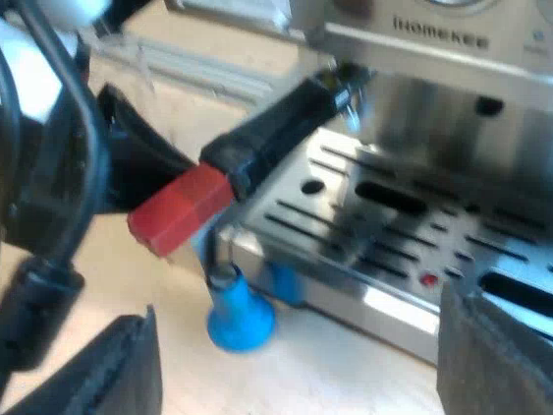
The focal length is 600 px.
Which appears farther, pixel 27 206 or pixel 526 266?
pixel 526 266

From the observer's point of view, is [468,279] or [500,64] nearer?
[500,64]

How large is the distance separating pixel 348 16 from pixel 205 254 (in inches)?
9.54

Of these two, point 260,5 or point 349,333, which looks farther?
point 349,333

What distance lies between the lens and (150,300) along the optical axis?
0.479 m

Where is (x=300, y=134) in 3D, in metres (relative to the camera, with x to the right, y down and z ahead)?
(0.013, -0.040, 0.330)

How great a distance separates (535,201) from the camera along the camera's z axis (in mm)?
410

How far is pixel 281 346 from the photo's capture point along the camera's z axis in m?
0.432

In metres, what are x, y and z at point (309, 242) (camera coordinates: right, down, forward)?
(0.023, 0.024, 0.419)

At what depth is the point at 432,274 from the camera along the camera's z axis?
386 mm

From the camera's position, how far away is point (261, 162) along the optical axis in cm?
30.9

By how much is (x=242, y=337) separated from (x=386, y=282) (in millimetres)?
109

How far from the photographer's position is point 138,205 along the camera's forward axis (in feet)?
0.943

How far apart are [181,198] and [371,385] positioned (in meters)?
0.202

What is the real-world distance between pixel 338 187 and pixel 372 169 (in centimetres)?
3.0

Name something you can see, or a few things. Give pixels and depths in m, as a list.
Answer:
- espresso machine (455, 36): 0.235 m
- handle (277, 127): 0.321 m

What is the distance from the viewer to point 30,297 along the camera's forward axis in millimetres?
213

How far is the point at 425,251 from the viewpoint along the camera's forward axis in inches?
15.73
